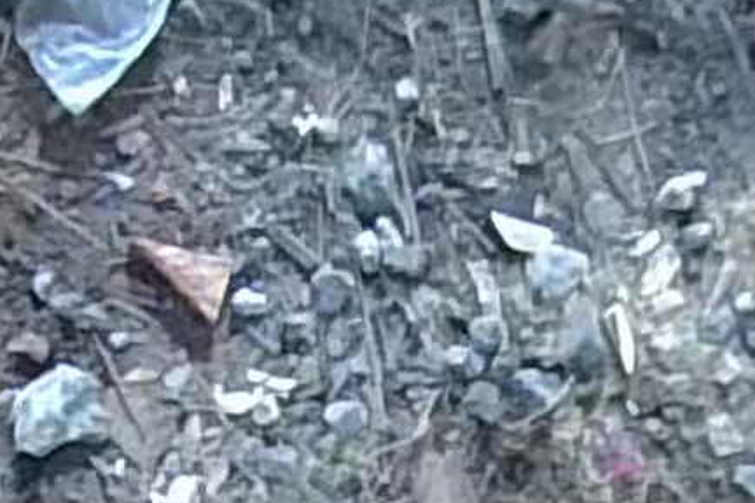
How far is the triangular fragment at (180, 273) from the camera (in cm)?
84.1
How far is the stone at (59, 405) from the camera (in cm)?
83.5
